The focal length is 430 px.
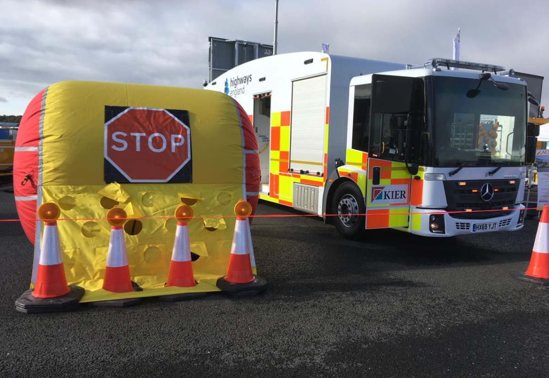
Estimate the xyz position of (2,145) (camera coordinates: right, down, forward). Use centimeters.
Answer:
(-959, -154, 1514)

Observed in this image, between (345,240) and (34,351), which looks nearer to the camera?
(34,351)

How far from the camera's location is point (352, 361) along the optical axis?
10.3 ft

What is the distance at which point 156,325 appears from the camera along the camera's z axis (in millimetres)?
3664

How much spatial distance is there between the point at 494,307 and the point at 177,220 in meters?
3.32

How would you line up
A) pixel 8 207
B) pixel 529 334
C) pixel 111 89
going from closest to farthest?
pixel 529 334, pixel 111 89, pixel 8 207

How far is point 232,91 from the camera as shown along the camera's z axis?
10648mm

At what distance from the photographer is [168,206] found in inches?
184

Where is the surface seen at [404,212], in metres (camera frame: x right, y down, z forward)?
(1.82, 0.33, 6.05)

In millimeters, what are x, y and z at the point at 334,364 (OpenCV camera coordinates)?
(435, 1271, 3107)

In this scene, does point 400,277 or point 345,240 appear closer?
point 400,277

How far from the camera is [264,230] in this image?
7750 millimetres

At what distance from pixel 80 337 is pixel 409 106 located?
473 cm

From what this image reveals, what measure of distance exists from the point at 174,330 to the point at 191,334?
176 mm

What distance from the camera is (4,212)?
942 cm

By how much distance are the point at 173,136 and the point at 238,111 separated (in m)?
0.96

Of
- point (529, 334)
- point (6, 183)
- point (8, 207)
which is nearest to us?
point (529, 334)

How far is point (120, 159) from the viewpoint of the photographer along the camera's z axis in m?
4.59

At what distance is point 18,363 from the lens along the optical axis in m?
2.99

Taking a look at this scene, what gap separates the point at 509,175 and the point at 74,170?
5764 millimetres

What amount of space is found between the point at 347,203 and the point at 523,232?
3.99 metres

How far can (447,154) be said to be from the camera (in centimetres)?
579

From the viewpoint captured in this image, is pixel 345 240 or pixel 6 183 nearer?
pixel 345 240
